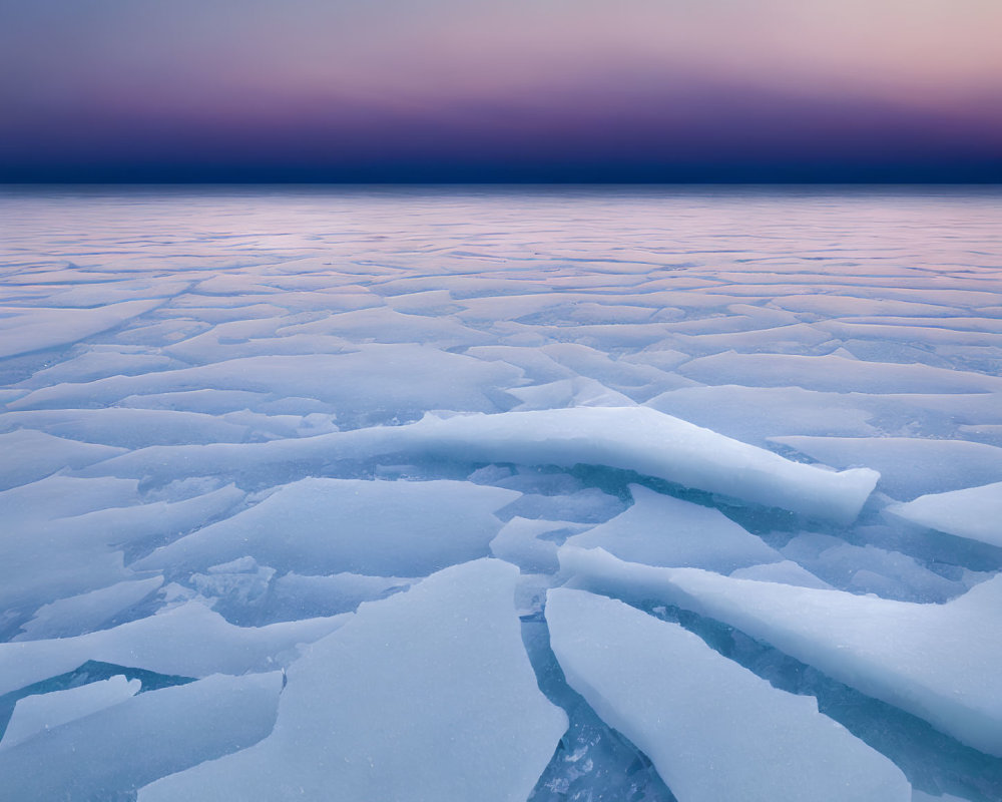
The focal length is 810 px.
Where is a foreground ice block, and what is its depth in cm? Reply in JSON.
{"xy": [544, 443], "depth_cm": 226.3}
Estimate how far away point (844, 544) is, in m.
1.893
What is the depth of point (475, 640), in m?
1.558
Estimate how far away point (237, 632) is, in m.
1.635
